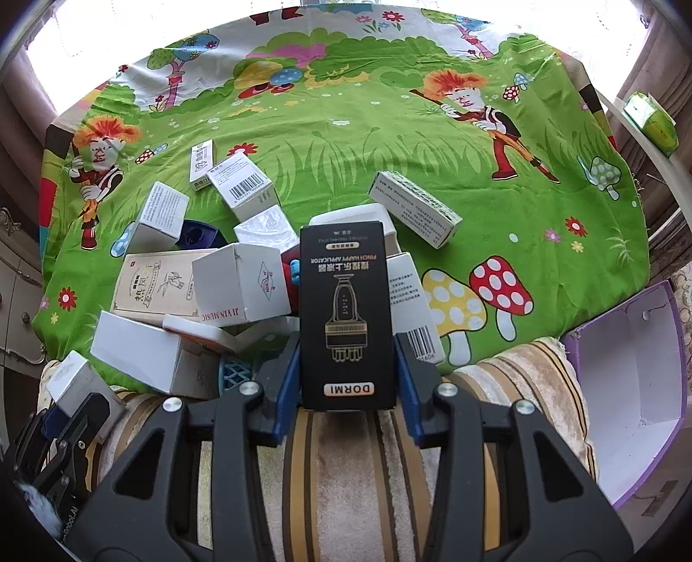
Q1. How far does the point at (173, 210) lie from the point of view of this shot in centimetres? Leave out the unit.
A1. 16.9

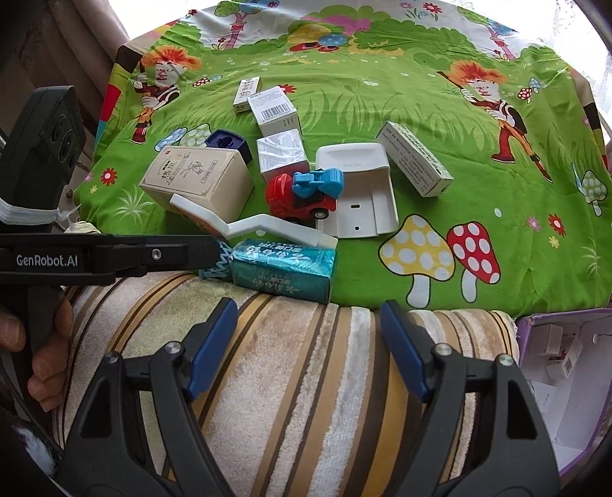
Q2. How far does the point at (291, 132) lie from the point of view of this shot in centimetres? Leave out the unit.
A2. 19.5

